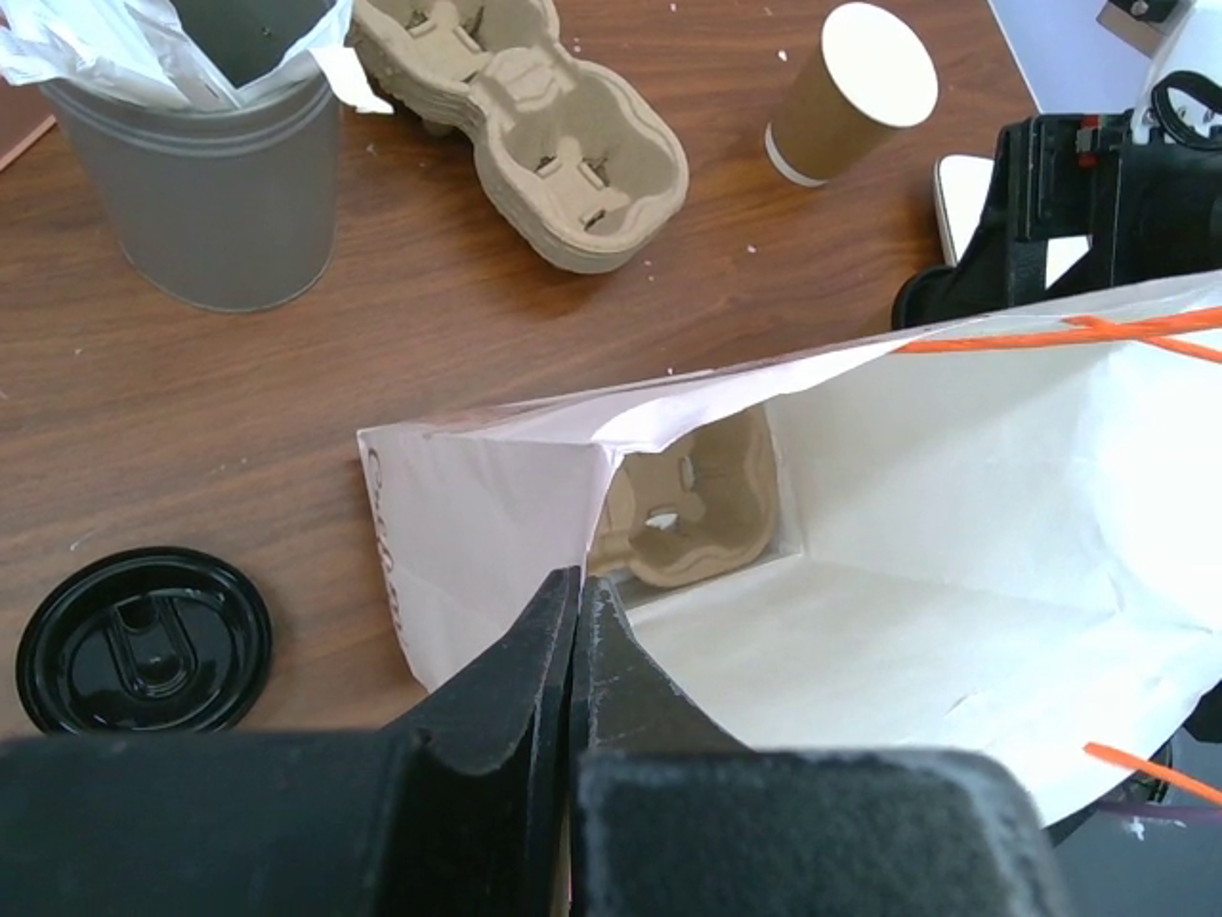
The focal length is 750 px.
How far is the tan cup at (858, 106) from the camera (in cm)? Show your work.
Actual size ≈ 7.3 cm
Endpoints: (800, 74), (899, 129)
Size in pixels = √((899 − 800)² + (129 − 74)²) = 113 px
Distance from the camera = focal length × actual size ÷ size in pixels = 750 × 7.3 ÷ 113 = 48.5 cm
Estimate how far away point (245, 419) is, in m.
0.371
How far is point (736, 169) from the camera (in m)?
0.527
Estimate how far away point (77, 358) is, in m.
0.350
